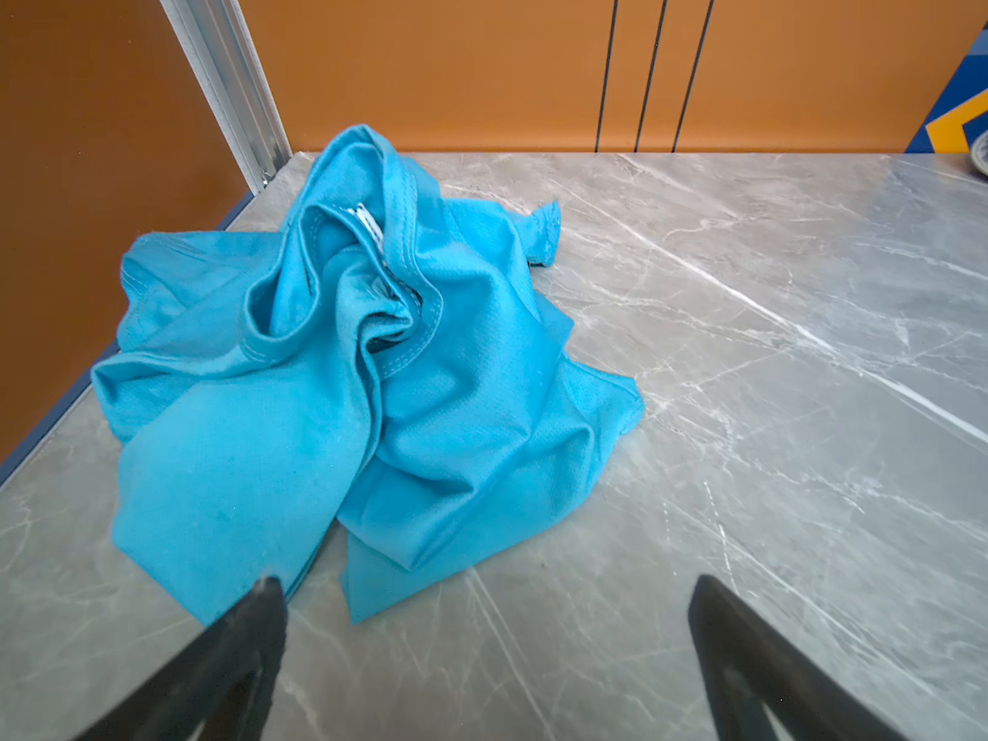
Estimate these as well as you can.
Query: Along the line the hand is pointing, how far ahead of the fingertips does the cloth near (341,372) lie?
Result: 8.2 cm
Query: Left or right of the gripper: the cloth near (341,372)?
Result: Left
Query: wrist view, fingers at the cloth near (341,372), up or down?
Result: Up
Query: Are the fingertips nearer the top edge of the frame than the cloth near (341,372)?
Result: No
